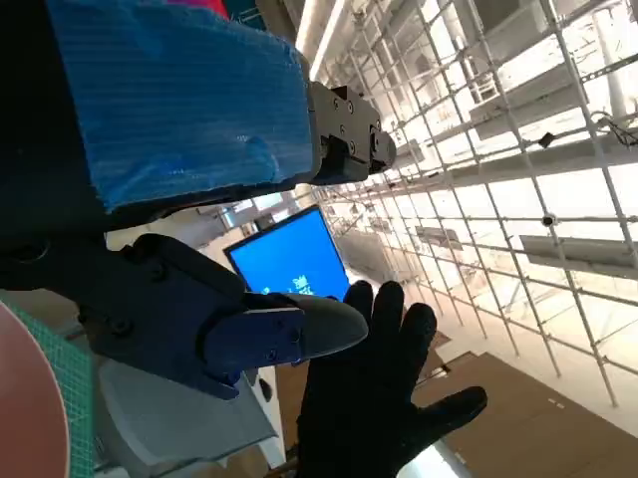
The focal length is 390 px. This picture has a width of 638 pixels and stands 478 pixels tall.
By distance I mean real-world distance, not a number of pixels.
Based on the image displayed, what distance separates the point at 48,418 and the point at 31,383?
30 mm

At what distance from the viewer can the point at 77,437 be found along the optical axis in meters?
0.438

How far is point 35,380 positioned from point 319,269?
113.9 cm

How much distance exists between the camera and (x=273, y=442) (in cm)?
122.7

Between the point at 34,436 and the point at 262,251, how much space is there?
1060 mm

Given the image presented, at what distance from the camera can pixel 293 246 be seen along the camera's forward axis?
1365 millimetres

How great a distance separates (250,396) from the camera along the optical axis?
107.1 centimetres

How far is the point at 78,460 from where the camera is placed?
1.387 ft

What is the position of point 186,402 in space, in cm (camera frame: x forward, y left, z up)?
(106.5, 35.8, -44.2)

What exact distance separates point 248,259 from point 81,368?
0.829 metres

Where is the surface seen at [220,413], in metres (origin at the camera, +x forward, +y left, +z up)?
(1.066, 0.266, -0.473)

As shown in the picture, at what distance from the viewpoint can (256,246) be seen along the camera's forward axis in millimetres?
1327

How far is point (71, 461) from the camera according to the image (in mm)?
413

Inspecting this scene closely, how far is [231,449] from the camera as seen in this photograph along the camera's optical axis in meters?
1.060

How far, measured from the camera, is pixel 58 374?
0.456 meters

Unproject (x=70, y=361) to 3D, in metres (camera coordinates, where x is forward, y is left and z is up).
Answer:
(0.491, 0.314, -0.153)
